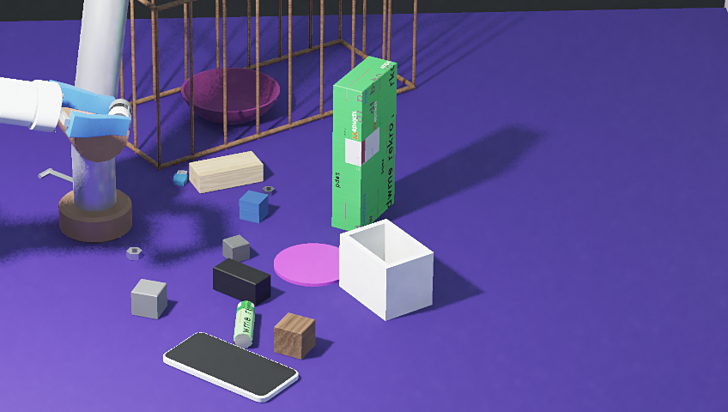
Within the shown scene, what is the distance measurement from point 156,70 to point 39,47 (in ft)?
1.34

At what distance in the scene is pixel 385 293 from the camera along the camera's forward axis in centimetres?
335.6

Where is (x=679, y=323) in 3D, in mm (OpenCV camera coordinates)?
(358, 133, 3377)

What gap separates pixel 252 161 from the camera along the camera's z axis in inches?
143.50

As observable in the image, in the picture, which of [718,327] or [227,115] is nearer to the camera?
[718,327]

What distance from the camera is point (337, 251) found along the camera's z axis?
3501 mm

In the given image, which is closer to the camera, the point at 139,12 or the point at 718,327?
the point at 718,327

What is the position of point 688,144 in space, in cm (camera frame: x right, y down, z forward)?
(41.0, -7.7, 375.7)

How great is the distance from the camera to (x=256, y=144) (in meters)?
3.74

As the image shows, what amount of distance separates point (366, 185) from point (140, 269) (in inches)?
11.30

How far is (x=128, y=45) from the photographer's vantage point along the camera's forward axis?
3981mm

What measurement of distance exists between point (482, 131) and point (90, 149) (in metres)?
0.57

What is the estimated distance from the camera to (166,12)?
221.39 inches

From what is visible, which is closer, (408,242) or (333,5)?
(408,242)

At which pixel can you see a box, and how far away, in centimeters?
[364, 143], 349.3 centimeters

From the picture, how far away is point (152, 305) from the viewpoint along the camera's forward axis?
3360 mm

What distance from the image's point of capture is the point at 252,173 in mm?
3643

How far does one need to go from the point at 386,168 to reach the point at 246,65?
1.420 feet
